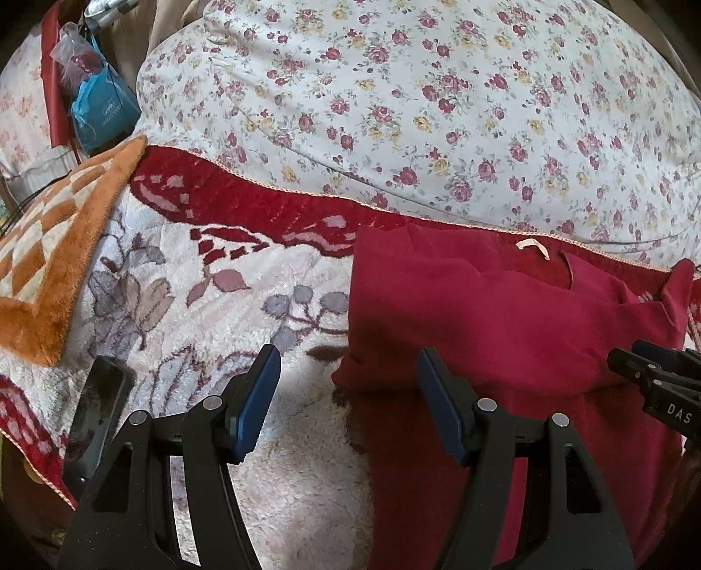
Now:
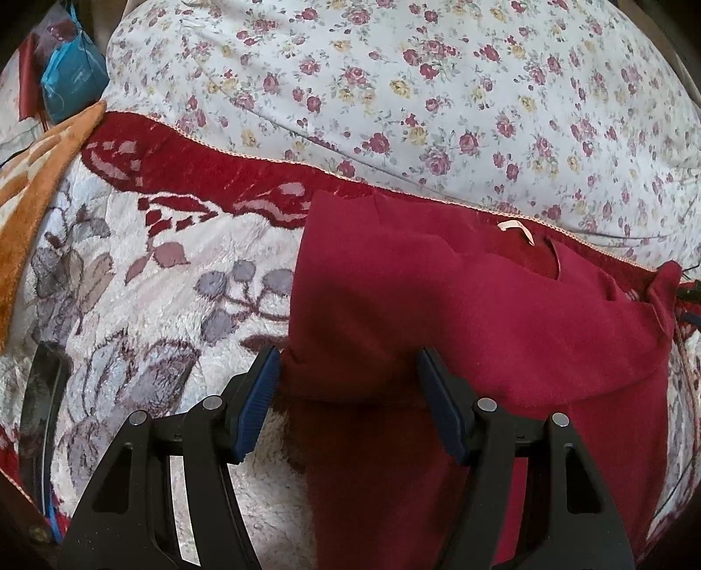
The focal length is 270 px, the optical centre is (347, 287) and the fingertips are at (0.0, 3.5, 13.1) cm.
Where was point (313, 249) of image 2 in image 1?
[362, 275]
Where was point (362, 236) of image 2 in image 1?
[400, 263]
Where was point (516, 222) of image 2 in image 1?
[532, 240]
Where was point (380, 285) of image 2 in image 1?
[420, 301]
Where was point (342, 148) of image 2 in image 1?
[375, 182]
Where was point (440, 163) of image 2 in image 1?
[463, 191]
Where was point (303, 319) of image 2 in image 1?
[359, 331]
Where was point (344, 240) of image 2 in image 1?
[388, 267]
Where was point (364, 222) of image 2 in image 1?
[401, 251]
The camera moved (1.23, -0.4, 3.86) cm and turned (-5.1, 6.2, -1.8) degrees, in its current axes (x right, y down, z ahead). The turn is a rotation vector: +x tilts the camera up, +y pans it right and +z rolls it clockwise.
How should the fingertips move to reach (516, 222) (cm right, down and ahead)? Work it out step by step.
In image 1: (532, 240)
Lens distortion: too large to triangulate
Depth by eye ≈ 25.2 cm
Right of the camera ≈ 18.8 cm
Down from the camera ≈ -7.3 cm
From the fingertips = (right, down, depth) - fingertips = (18.8, -7.3, 25.2) - (0.0, 3.5, 13.1) = (18.8, -10.8, 12.1) cm
Between the fingers? no
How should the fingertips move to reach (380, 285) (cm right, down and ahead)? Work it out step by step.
In image 1: (420, 301)
Lens distortion: small
Corrected for the turn = (420, 301) rotated by (5.1, -6.2, 1.8) degrees = (389, 279)
Disparity in x = 389 - 380 = 9 px, too small to triangulate
Depth by eye ≈ 14.1 cm
Right of the camera = (x - centre x) · depth / focal length = (380 - 347) · 14.1 / 270 = 1.7 cm
Down from the camera = (y - centre y) · depth / focal length = (285 - 287) · 14.1 / 270 = -0.1 cm
From the fingertips = (right, down, depth) - fingertips = (1.7, -0.1, 14.1) - (0.0, 3.5, 13.1) = (1.7, -3.6, 1.0) cm
Between the fingers? no
